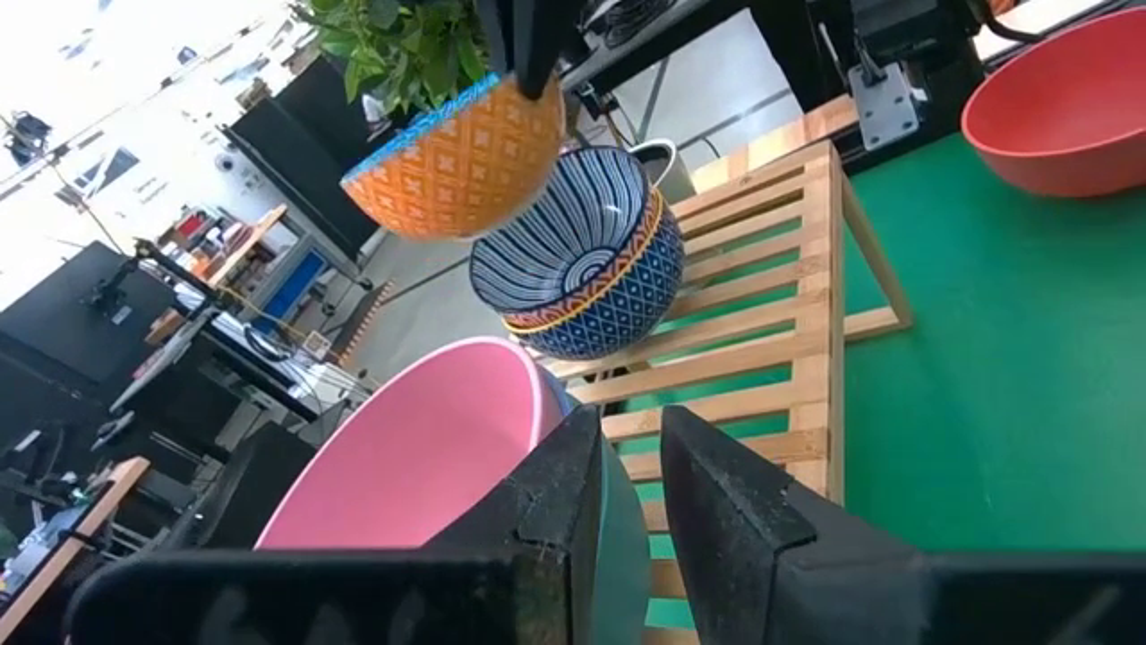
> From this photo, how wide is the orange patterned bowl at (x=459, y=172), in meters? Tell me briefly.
Width-wise, the orange patterned bowl at (x=459, y=172) comes in at 0.056m.
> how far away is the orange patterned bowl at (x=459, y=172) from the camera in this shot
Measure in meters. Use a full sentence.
The orange patterned bowl at (x=459, y=172) has a depth from the camera of 0.247m.
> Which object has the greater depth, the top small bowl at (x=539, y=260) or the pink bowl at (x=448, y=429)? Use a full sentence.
Between the pink bowl at (x=448, y=429) and the top small bowl at (x=539, y=260), the one that lies farther from the camera is the top small bowl.
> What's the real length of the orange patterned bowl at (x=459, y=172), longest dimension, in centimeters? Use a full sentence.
The object referred to as the orange patterned bowl at (x=459, y=172) is roughly 10.2cm long.
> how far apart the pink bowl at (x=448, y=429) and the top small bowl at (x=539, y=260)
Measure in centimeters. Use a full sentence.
Going straight from the pink bowl at (x=448, y=429) to the top small bowl at (x=539, y=260) covers 14.5cm.
